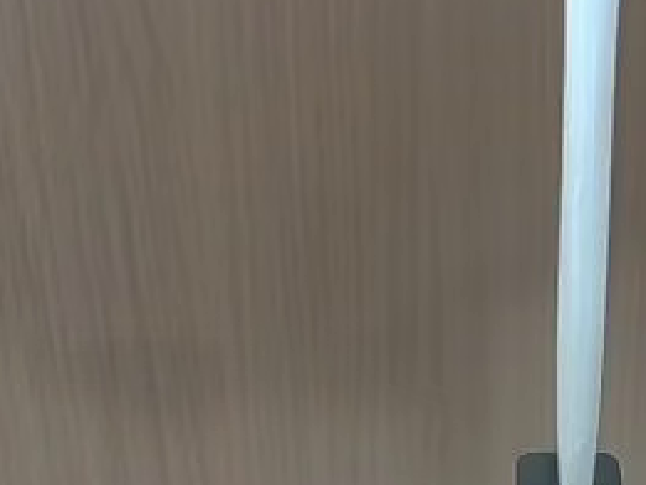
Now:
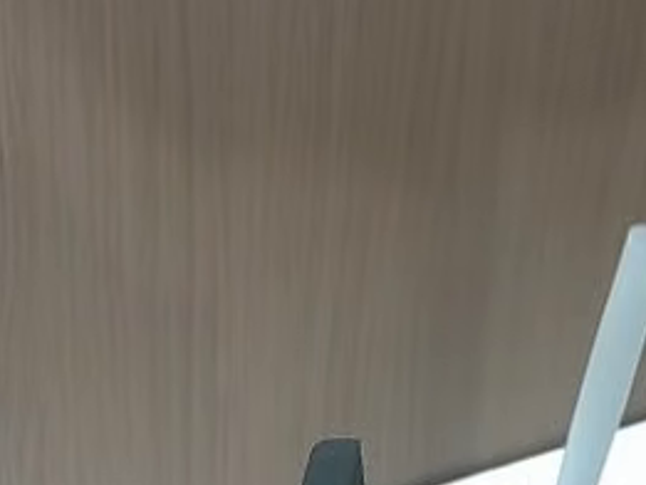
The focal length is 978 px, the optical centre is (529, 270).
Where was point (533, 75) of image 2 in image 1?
[514, 259]
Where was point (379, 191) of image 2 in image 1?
[366, 413]
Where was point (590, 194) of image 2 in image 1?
hidden
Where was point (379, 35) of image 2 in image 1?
[348, 259]
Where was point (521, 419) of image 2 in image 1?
out of view
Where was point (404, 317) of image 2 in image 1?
out of view
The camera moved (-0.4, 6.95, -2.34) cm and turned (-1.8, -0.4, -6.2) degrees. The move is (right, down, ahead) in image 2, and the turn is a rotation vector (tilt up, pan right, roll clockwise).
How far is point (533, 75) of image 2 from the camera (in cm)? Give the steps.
In image 1: (514, 259)
Lens distortion: small
Without the rotation = (514, 259) rotated by (1.8, 0.4, 6.2) degrees = (524, 227)
Disparity in y = 227 - 75 = 152 px
Pixels from centre = 227 - 270 = -43 px
Depth = (focal length * move down - pixels from centre * move ahead) / disparity = (978 * 6.95 - (-43) * (-2.34)) / 152 = (6797.1 - 100.62) / 152 = 6696.48 / 152 = 44.1 cm
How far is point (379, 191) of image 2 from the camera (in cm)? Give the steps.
In image 1: (366, 413)
Lens distortion: small
Without the rotation = (366, 413) rotated by (1.8, 0.4, 6.2) degrees = (361, 364)
Disparity in y = 364 - 191 = 173 px
Pixels from centre = 364 - 270 = 94 px
Depth = (focal length * move down - pixels from centre * move ahead) / disparity = (978 * 6.95 - 94 * (-2.34)) / 173 = (6797.1 - (-219.96)) / 173 = 7017.06 / 173 = 40.6 cm
